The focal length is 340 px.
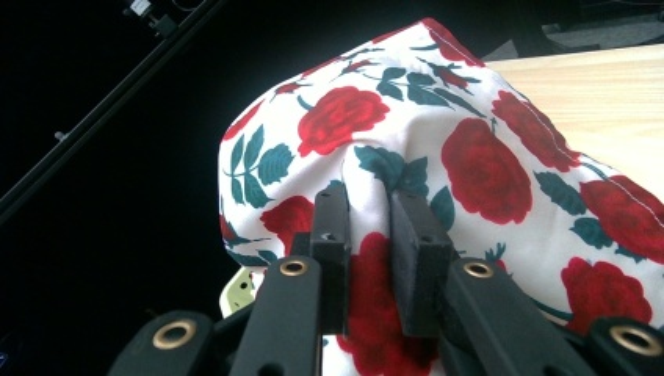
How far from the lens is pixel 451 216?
97 mm

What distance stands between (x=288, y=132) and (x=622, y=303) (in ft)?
0.376

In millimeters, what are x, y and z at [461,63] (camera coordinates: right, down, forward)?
(61, -59, 161)

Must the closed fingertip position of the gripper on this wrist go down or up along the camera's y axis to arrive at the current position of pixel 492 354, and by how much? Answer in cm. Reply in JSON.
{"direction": "down", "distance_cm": 1.9}

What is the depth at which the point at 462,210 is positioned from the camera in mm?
98

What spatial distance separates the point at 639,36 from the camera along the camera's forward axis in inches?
48.32

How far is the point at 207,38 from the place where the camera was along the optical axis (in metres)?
0.900

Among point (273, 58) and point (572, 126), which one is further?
point (273, 58)

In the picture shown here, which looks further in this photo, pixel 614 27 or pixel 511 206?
pixel 614 27

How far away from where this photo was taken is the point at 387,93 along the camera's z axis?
11.3cm

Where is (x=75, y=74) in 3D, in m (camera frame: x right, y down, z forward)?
(-0.604, -0.268, 0.798)

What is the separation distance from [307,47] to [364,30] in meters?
0.201

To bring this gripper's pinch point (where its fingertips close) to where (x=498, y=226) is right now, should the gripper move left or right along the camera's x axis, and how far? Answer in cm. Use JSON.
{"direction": "right", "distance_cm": 4.1}

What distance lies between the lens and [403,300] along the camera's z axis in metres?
0.076

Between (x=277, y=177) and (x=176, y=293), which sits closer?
(x=277, y=177)

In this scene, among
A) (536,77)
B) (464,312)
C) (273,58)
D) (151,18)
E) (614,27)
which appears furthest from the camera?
(614,27)

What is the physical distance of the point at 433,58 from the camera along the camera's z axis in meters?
0.156

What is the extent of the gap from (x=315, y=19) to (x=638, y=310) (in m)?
1.089

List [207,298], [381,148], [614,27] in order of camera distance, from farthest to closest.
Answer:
[614,27]
[207,298]
[381,148]

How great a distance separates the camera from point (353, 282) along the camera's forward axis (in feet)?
0.265

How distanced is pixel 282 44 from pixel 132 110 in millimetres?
447

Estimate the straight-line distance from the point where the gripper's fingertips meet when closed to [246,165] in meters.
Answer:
0.041

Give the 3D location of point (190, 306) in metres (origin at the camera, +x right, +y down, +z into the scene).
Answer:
(-0.452, 0.379, 1.083)

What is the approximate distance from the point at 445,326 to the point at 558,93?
15.79 inches

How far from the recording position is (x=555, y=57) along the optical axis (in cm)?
41.4

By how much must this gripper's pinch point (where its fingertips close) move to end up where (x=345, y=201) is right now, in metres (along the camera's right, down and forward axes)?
(-0.005, -0.003, -0.024)

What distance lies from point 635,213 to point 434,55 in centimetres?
10.1
